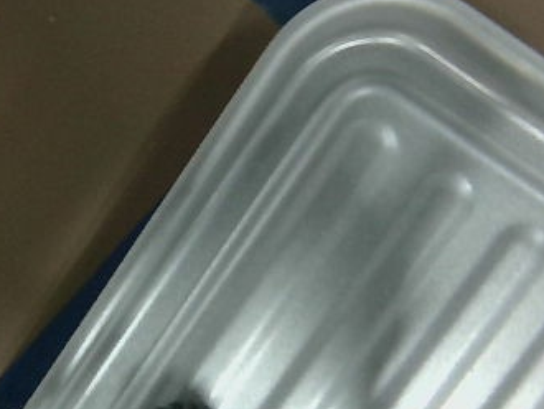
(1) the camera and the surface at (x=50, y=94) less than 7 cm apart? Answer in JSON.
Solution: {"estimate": false}
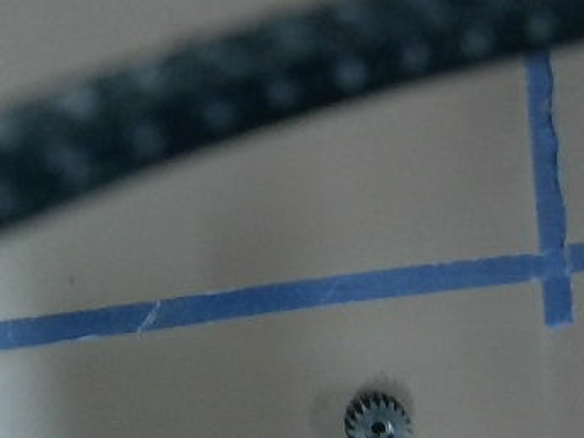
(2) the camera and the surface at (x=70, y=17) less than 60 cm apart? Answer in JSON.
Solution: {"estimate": true}
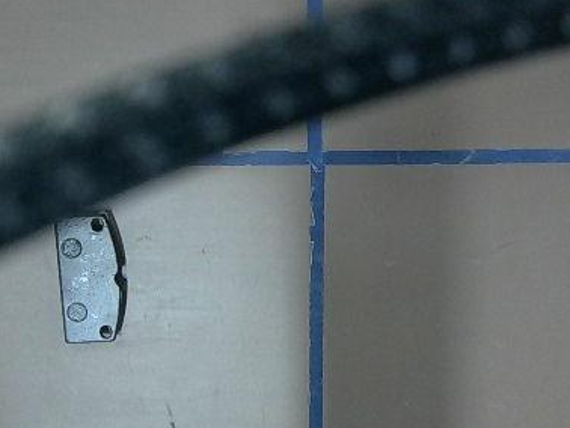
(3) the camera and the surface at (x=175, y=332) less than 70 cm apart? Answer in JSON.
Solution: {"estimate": true}
